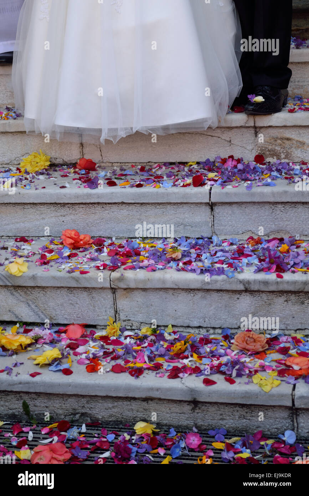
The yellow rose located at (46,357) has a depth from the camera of 2.3 m.
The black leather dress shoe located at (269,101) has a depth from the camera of 2.7 m.
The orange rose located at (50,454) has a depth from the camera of 2.1 m.
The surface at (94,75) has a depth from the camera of 2.7 m.
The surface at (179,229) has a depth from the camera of 2.6 m.
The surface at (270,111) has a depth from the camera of 2.7 m.
